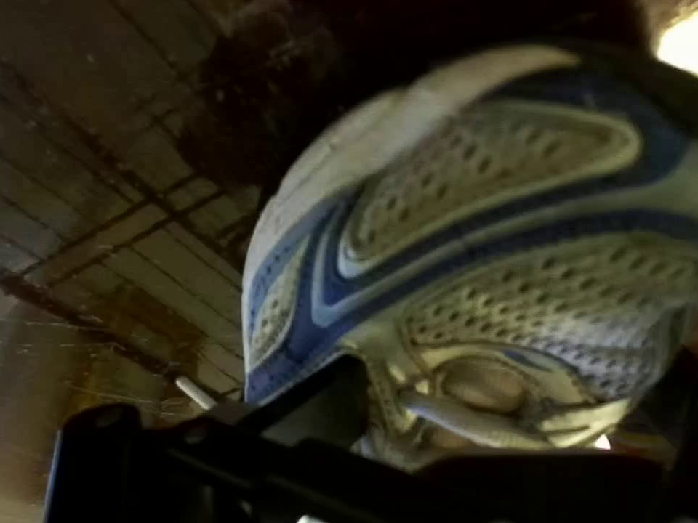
[INFO] the spot at pixel (11, 457) observed depth: 27.9 cm
[INFO] the spot at pixel (241, 349) distance from viewpoint: 20.9 cm
[INFO] nearest to cam (the spot at pixel (25, 460)|the spot at pixel (539, 179)): The spot at pixel (539, 179)
